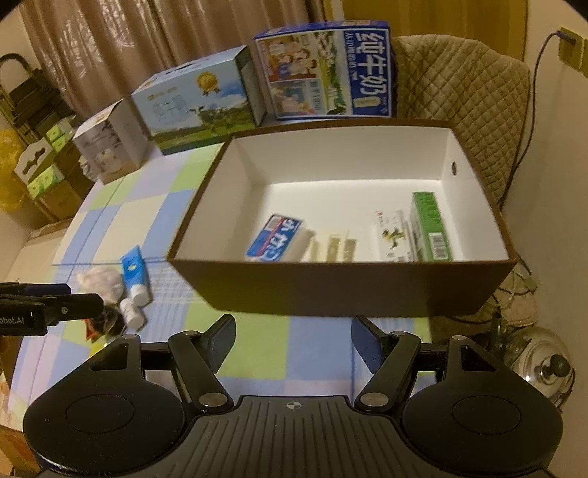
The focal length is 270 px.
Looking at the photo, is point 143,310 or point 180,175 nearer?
point 143,310

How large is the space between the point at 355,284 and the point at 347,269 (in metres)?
0.028

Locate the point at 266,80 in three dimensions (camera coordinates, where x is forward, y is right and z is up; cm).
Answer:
(52.9, -5.8, 39.3)

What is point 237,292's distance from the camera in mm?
297

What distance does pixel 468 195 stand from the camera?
11.71 inches

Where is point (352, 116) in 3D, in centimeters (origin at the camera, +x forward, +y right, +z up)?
(56.3, 13.6, 31.6)

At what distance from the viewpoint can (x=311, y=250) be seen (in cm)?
38.2

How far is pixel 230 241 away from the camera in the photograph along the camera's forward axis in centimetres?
40.5

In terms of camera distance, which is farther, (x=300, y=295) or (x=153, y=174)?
(x=153, y=174)

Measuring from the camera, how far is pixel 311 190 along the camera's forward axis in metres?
0.451

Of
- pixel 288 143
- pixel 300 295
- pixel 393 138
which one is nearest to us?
pixel 300 295

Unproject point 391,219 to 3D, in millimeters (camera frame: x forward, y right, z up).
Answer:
(352, 133, 48)

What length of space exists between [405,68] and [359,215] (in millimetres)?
383

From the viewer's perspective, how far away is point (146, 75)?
1.213 m

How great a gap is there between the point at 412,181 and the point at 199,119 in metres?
0.478

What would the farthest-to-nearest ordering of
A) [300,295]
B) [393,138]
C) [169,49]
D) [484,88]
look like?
1. [169,49]
2. [484,88]
3. [393,138]
4. [300,295]

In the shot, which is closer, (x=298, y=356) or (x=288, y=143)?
(x=298, y=356)

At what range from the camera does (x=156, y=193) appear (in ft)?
1.806

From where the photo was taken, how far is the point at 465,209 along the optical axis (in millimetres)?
310

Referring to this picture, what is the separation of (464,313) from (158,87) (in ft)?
2.299

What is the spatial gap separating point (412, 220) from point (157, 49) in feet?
5.163

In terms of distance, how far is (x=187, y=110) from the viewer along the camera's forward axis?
21.12 inches

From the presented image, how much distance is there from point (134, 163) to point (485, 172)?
3.235 ft
